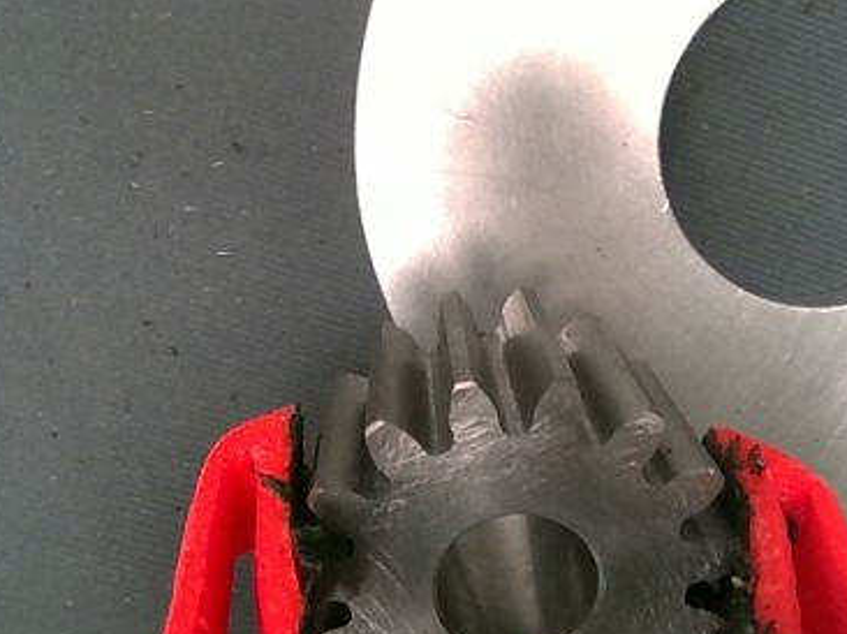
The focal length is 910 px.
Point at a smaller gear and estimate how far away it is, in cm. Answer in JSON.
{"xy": [510, 579], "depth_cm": 8.4}
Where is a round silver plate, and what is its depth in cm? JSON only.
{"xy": [558, 107], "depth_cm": 13.1}
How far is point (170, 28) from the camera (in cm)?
13.3
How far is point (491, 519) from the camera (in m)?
0.086
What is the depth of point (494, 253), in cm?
13.4
